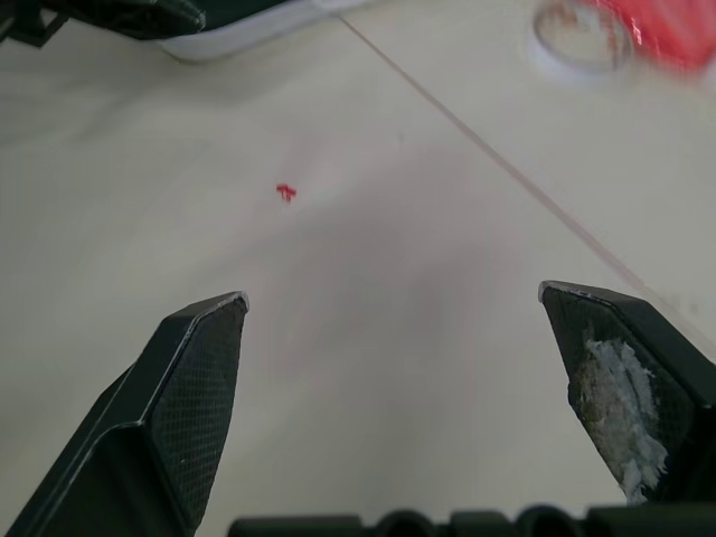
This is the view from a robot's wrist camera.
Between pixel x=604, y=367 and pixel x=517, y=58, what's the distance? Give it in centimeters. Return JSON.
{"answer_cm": 32.6}

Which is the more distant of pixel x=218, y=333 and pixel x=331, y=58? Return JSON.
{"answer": "pixel x=331, y=58"}

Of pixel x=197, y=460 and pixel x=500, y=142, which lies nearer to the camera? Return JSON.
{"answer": "pixel x=197, y=460"}

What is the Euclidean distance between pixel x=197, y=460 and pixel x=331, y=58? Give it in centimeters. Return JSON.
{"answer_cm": 30.7}

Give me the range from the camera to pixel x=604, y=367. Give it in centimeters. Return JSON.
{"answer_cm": 7.7}

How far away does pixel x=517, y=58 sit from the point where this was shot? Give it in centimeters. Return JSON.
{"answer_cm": 33.6}

